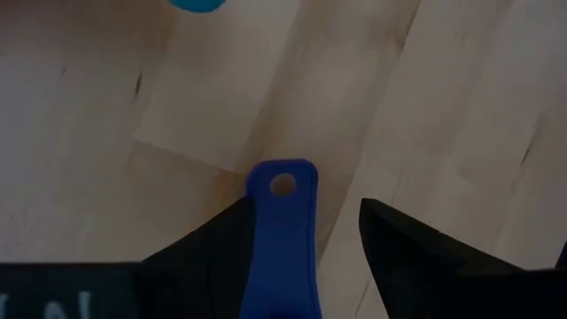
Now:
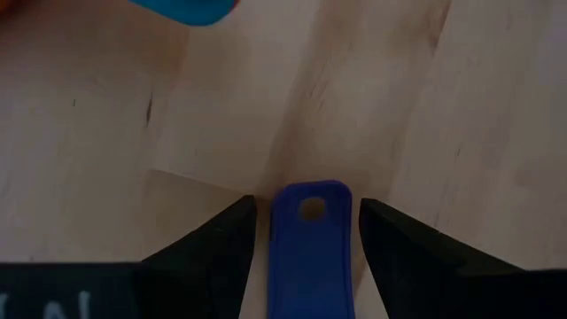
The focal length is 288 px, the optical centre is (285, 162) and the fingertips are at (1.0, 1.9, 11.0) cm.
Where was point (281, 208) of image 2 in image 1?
[255, 183]
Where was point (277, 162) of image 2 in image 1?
[254, 142]
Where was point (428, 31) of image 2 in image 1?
[395, 35]
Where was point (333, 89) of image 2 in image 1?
[308, 80]
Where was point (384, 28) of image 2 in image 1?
[357, 30]
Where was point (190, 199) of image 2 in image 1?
[172, 171]
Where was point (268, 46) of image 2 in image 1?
[253, 36]
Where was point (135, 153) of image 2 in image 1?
[124, 124]
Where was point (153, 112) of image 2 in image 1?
[142, 86]
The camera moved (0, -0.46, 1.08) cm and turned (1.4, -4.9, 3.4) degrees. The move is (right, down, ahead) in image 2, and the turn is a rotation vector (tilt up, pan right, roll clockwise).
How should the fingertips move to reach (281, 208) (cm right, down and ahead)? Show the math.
Same point in image 1: (255, 183)
Lens distortion: small
With the camera's turn undone = (255, 183) rotated by (-1.4, 4.9, -3.4) degrees = (281, 191)
Disparity in y = 191 − 208 = -17 px
Pixels from centre = 191 − 162 = 29 px
Depth = (focal length × move down − pixels from centre × move ahead) ÷ disparity = (288 × (-0.46) − 29 × 1.08) ÷ (-17) = (-132.48 − 31.32) ÷ (-17) = -163.8 ÷ (-17) = 9.6 cm
Right of the camera = (x − centre x) × depth ÷ focal length = (281 − 285) × 9.6 ÷ 288 = -0.1 cm
Down from the camera = (y − centre y) × depth ÷ focal length = (208 − 162) × 9.6 ÷ 288 = 1.5 cm
From the fingertips = (right, down, depth) − fingertips = (-0.1, 1.5, 9.6) − (1.0, 1.9, 11.0) = (-1.1, -0.4, -1.4) cm
Between the fingers? yes
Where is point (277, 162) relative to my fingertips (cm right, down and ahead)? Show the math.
Same point in image 1: (254, 142)
Lens distortion: small
With the camera's turn undone = (254, 142) rotated by (-1.4, 4.9, -3.4) degrees = (278, 150)
Disparity in y = 150 − 162 = -12 px
Pixels from centre = 150 − 162 = -12 px
Depth = (focal length × move down − pixels from centre × move ahead) ÷ disparity = (288 × (-0.46) − (-12) × 1.08) ÷ (-12) = (-132.48 − (-12.96)) ÷ (-12) = -119.52 ÷ (-12) = 10.0 cm
Right of the camera = (x − centre x) × depth ÷ focal length = (277 − 285) × 10.0 ÷ 288 = -0.3 cm
Down from the camera = (y − centre y) × depth ÷ focal length = (162 − 162) × 10.0 ÷ 288 = 0.0 cm
From the fingertips = (right, down, depth) − fingertips = (-0.3, 0.0, 10.0) − (1.0, 1.9, 11.0) = (-1.3, -1.9, -1.0) cm
Between the fingers? no
